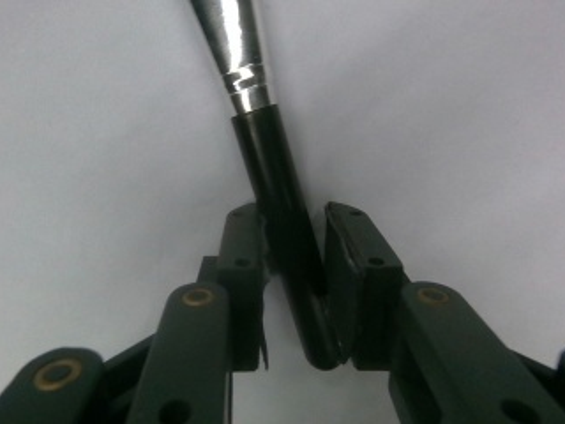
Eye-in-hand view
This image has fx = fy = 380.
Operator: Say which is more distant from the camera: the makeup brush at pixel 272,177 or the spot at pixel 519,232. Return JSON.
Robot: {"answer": "spot at pixel 519,232"}
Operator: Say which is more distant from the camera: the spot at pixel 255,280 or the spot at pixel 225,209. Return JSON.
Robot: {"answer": "spot at pixel 225,209"}
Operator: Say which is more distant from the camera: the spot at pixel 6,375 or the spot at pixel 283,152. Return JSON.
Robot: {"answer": "spot at pixel 6,375"}
